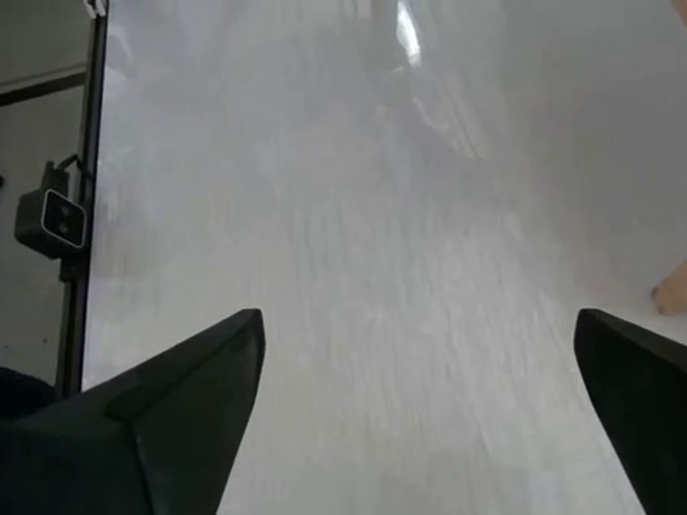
**Question:** Determine the distance from the spot at (x=82, y=253) to the spot at (x=219, y=89). Give it in m.
**Answer:** around 0.21 m

**Question:** Find the depth of the spot at (x=59, y=255). Give it in m.
**Answer:** around 0.42 m

**Question:** The spot at (x=49, y=342) is how far from the camera, in m?
**Answer:** around 1.44 m

**Question:** I want to know how far the spot at (x=3, y=208) is from the camera. Give it in m.
**Answer:** around 1.73 m

**Question:** I'm wondering how far the spot at (x=3, y=208) is from the spot at (x=59, y=255). Give it in m.
**Answer:** around 1.62 m

**Question:** How far is the spot at (x=597, y=42) from where the picture was taken, in m?
**Answer:** around 0.43 m

